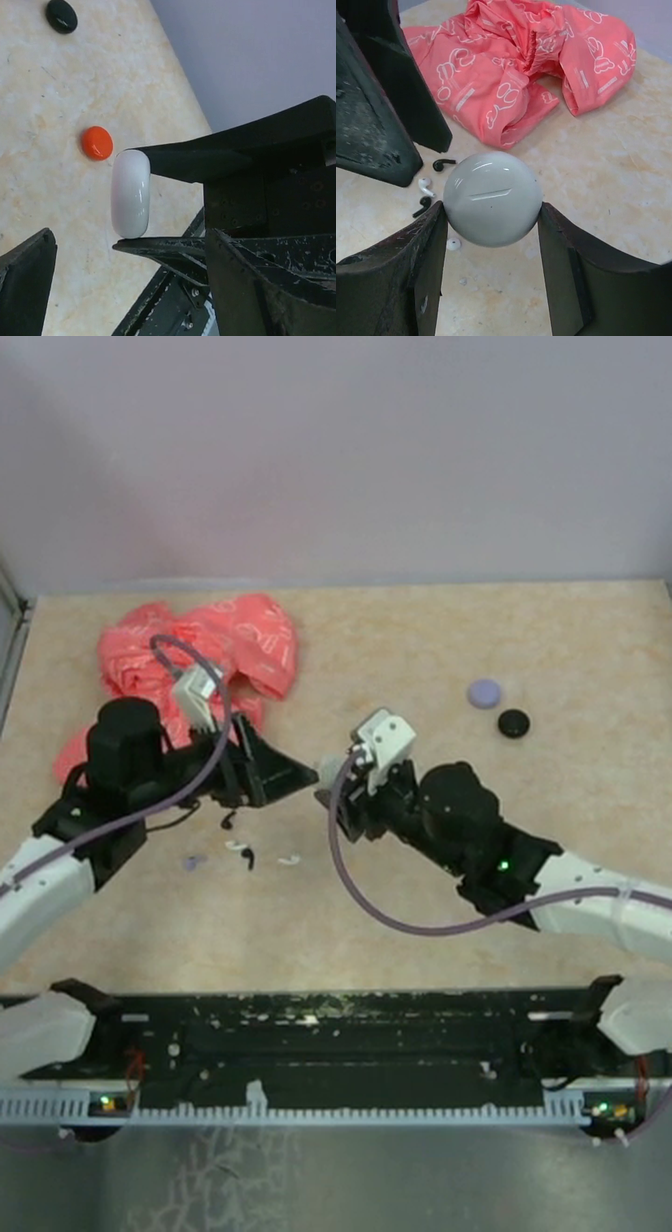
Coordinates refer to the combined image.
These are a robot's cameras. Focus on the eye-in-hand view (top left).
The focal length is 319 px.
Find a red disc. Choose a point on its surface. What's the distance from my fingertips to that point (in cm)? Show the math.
Where the fingertips would meet: pixel (130, 236), depth: about 14.9 cm
Red disc: pixel (98, 142), depth: about 43.9 cm
Ahead = object depth - fingertip depth = 43.9 - 14.9 = 29.0 cm
Right of the fingertips: about -4.3 cm
Down from the fingertips: about -9.2 cm
Total distance = sqrt(ahead^2 + right^2 + down^2) = sqrt(29.0^2 + (-4.3)^2 + (-9.2)^2) = 30.7 cm
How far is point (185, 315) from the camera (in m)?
0.52
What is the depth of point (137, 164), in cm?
17.0
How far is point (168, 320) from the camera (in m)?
0.49
